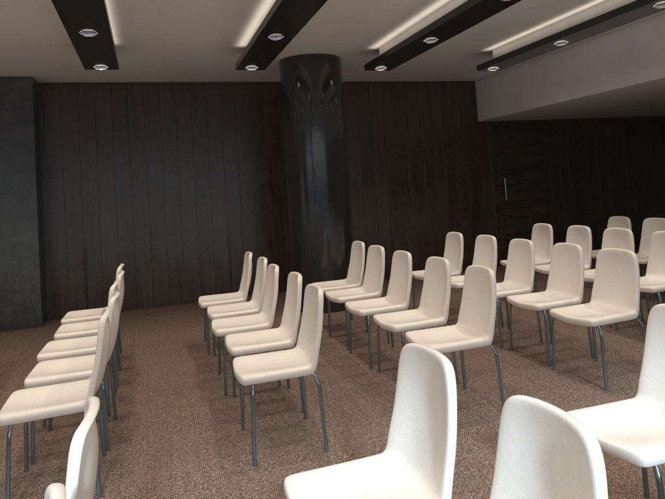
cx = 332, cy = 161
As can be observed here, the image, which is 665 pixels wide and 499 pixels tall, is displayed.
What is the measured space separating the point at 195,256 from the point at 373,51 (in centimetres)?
381

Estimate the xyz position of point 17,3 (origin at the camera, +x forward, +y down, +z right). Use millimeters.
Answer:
(4625, -1283, -2557)

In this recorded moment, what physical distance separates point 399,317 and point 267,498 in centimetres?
190

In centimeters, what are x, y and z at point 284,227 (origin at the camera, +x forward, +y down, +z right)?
(852, 99, -71)

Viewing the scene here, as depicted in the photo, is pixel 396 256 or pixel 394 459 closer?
pixel 394 459

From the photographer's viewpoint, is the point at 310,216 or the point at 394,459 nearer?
the point at 394,459

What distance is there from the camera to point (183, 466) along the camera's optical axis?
317 cm

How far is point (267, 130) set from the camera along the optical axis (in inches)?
336

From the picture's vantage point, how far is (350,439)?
338 centimetres

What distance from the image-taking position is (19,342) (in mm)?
6346

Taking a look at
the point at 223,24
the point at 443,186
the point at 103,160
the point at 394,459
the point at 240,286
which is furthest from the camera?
the point at 443,186

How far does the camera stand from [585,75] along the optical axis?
7277 mm

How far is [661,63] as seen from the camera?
20.4 ft

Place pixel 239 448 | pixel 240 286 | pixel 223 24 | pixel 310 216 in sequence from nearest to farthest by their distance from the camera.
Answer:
pixel 239 448
pixel 223 24
pixel 240 286
pixel 310 216

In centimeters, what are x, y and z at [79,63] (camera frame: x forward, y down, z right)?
(672, -116, -299)

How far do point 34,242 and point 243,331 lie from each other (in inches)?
162

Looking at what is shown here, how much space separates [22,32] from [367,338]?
174 inches

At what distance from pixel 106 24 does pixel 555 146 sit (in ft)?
26.4

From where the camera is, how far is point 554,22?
626 cm

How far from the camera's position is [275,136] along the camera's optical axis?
857 centimetres

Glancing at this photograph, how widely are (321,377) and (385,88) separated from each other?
5.57 metres

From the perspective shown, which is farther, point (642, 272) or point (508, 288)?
point (642, 272)

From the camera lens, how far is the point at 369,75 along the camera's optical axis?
857cm
